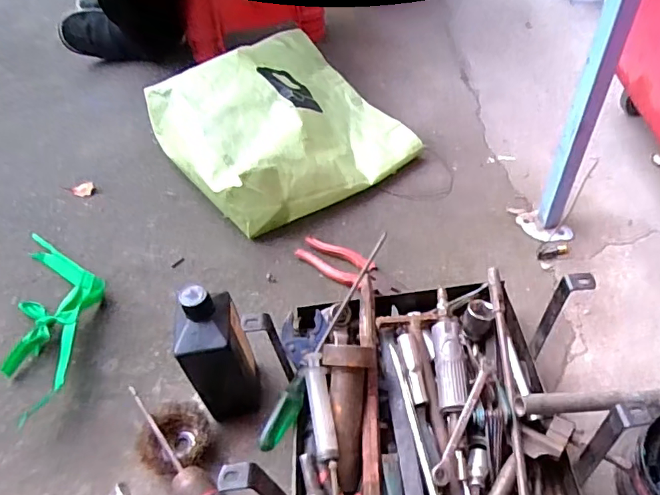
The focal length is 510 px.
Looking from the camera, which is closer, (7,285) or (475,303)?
(475,303)

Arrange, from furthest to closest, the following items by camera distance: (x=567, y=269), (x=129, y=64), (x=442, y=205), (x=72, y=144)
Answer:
(x=129, y=64)
(x=72, y=144)
(x=442, y=205)
(x=567, y=269)

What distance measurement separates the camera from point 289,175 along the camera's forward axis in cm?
72.1

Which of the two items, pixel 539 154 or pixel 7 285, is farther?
pixel 539 154

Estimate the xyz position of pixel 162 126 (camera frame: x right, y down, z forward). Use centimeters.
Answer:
(-25.0, -18.4, 79.8)

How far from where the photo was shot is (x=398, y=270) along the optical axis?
711 millimetres

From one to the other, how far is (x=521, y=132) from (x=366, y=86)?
300 mm

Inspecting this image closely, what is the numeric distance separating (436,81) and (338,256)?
456mm

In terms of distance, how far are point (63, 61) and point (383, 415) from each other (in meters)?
0.865

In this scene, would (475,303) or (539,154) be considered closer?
(475,303)

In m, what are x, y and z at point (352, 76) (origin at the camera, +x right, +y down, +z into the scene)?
(0.047, -0.329, 0.984)

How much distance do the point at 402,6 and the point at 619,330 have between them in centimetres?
81.7

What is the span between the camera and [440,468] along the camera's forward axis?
0.469 m

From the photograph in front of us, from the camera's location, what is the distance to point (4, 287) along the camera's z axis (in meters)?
0.699

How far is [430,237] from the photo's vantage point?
29.01 inches

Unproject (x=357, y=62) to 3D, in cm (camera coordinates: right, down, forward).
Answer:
(5.7, -36.3, 100.8)

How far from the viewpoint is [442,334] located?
0.539 meters

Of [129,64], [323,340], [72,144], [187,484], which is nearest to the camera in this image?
[187,484]

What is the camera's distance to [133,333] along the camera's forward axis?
0.669 meters

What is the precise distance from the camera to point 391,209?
0.777 metres

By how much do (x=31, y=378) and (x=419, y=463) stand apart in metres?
0.462

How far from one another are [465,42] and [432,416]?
799 millimetres

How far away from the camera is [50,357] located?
0.635m
